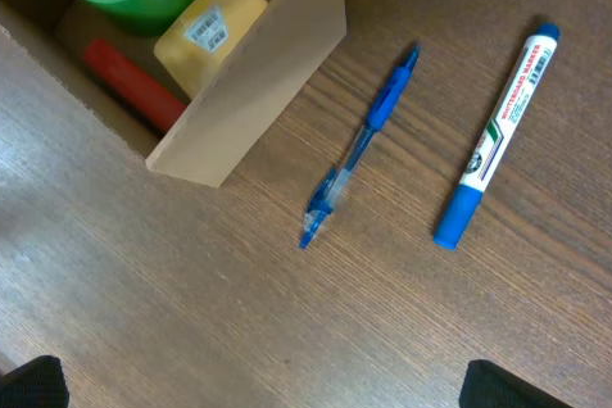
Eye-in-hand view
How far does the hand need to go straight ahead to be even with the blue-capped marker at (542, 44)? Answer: About 185 mm, forward only.
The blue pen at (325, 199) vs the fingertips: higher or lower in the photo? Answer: In the photo, the blue pen at (325, 199) appears higher than the fingertips.
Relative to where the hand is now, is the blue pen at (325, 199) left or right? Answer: Right.
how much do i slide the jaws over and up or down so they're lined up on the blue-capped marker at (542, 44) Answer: 156 mm right and 67 mm up in the tool frame.
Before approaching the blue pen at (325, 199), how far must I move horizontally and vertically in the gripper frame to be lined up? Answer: Aligning the claw with the blue pen at (325, 199) in gripper coordinates takes 37 mm right and 26 mm down.
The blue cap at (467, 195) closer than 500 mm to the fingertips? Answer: Yes.
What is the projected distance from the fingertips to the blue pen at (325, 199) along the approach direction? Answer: Approx. 181 mm.
